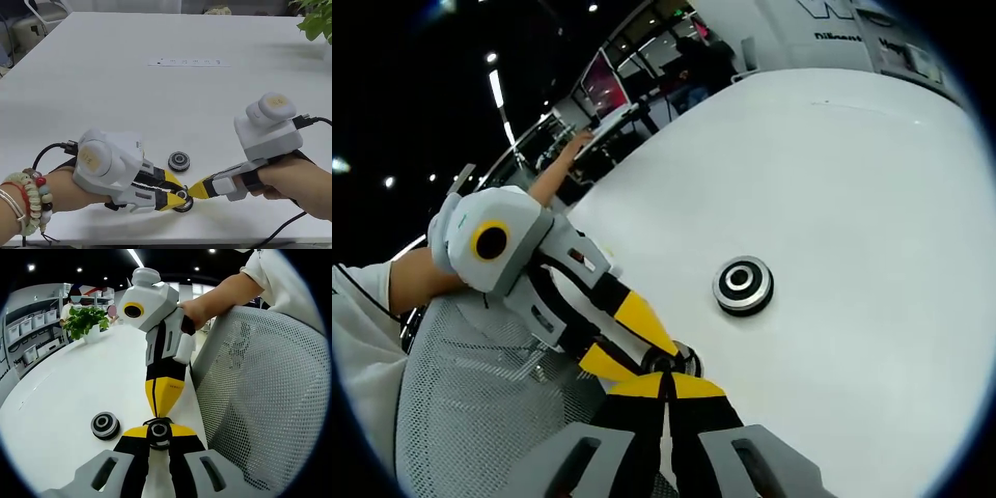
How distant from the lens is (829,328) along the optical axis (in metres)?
0.11

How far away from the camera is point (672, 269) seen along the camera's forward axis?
0.21 metres

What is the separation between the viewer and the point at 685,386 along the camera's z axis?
86 mm

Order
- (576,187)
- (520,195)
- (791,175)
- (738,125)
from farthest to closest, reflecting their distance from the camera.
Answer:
(576,187) > (738,125) > (791,175) > (520,195)

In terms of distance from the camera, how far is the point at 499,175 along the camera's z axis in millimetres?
3328

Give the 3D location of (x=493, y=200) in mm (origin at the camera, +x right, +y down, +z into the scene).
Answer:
(-100, -36, 94)

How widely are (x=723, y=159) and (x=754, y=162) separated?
0.06 metres

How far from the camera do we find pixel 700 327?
6.23 inches

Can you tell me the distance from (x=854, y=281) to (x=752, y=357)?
89 millimetres

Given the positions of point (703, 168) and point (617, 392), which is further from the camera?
point (703, 168)

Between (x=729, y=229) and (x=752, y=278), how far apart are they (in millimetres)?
78

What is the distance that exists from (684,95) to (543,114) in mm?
3715

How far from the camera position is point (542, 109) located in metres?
3.21

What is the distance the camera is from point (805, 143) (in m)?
0.21

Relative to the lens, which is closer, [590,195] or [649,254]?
[649,254]

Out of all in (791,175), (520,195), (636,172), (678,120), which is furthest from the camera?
(678,120)

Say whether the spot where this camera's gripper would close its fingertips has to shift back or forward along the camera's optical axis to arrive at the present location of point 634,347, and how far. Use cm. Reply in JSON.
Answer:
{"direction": "forward", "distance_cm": 5.3}

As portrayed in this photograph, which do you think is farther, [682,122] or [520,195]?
[682,122]

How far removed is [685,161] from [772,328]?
1.003 ft

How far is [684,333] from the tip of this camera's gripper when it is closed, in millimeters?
39

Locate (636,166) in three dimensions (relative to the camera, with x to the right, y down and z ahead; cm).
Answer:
(-6.8, -21.7, 45.5)

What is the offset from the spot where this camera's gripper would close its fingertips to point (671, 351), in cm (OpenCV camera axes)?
(-0.1, -0.8, 0.3)

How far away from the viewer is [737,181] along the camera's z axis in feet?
0.78

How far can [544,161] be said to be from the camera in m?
2.76

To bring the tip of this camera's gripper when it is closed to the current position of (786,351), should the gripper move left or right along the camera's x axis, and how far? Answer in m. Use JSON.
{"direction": "right", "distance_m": 0.071}

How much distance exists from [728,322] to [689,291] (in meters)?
0.05

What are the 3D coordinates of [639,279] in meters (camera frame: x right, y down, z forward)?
(-0.028, 0.017, 0.225)
